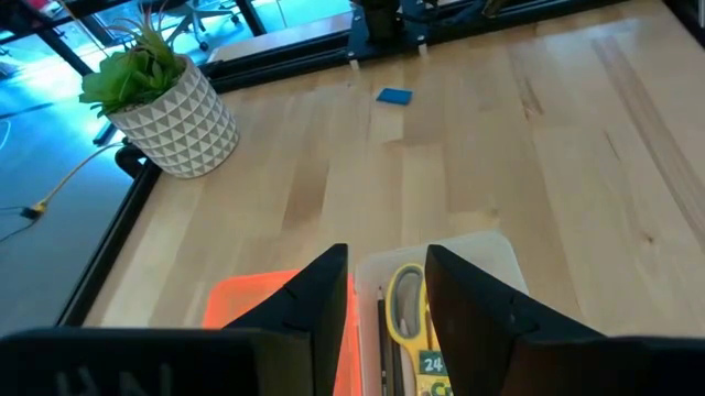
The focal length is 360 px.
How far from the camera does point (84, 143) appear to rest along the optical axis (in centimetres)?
274.7

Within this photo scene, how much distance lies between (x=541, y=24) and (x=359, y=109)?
11.07 inches

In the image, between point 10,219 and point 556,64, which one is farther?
point 10,219

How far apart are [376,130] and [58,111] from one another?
4039 millimetres

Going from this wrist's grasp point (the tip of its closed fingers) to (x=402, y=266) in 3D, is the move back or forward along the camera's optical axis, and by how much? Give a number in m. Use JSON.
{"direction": "forward", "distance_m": 0.210}

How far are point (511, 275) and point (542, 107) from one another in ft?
0.730

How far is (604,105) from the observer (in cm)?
38.3

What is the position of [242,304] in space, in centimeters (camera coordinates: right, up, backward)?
(-10.8, -9.8, -34.0)

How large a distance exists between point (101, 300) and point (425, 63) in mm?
537

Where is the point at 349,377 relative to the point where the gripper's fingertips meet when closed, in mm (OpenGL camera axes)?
(-15, -127, -184)

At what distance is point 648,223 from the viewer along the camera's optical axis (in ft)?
0.977

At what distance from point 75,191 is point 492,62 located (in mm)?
2813

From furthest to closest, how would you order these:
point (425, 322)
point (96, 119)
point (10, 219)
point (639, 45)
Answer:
point (96, 119) > point (10, 219) > point (639, 45) > point (425, 322)

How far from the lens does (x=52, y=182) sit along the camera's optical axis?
99.87 inches

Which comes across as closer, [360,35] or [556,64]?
[556,64]

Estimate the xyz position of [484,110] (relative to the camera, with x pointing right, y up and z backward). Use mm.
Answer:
(156, 111, -431)

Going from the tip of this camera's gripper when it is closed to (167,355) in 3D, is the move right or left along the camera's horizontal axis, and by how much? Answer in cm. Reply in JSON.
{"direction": "left", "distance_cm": 2.9}

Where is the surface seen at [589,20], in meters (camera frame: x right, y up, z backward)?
(0.313, 0.243, -0.471)

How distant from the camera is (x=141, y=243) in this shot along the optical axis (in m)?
0.478

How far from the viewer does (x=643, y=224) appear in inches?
11.75

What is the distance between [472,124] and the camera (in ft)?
1.388

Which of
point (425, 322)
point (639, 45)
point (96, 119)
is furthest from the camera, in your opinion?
point (96, 119)

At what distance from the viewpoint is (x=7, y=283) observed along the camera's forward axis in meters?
2.007

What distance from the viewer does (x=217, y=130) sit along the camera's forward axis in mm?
501

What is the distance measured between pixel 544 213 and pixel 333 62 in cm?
40.6

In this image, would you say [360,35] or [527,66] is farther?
[360,35]

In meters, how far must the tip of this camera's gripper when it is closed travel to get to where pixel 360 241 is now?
0.265
